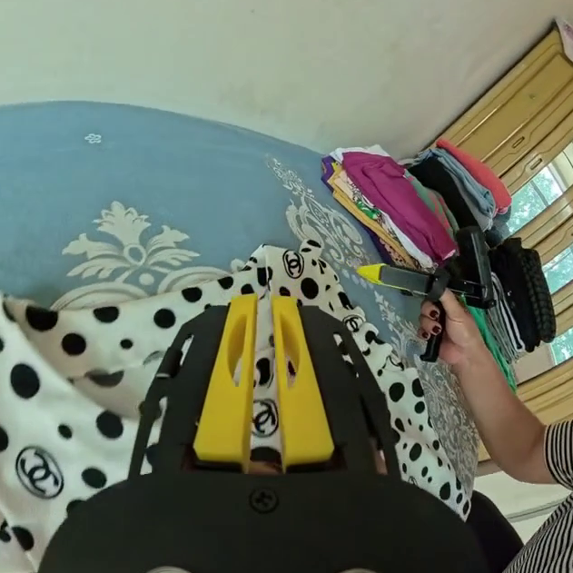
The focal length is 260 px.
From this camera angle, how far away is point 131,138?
0.398m

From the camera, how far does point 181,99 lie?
0.550m

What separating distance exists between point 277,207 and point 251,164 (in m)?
0.154

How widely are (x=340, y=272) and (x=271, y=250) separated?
0.217m

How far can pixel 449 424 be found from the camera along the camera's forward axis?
1.806 feet

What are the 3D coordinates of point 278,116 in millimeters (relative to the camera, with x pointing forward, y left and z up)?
(805, 18, 606)

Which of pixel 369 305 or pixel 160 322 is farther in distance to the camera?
pixel 369 305

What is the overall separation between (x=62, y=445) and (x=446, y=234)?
1183 millimetres

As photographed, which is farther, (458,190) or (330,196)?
(458,190)

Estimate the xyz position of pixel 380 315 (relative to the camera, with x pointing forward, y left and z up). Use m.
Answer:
(0.599, -0.231, -0.068)

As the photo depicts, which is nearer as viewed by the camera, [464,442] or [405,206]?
[464,442]

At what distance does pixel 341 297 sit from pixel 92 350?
0.429m

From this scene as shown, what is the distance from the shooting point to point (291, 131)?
0.899 metres

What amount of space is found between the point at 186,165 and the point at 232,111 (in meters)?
0.387

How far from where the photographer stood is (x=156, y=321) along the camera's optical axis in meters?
0.259

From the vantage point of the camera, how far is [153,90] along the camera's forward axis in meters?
0.480

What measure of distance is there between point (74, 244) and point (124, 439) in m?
0.235

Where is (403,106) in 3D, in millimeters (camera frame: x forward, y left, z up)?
(1070, -618, 930)

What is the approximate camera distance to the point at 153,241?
32.2 centimetres

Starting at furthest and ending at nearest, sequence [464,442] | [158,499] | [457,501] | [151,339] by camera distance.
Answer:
[464,442]
[457,501]
[151,339]
[158,499]

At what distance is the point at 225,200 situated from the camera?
1.545 feet

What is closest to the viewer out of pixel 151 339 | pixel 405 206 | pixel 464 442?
pixel 151 339

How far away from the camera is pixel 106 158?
0.338m
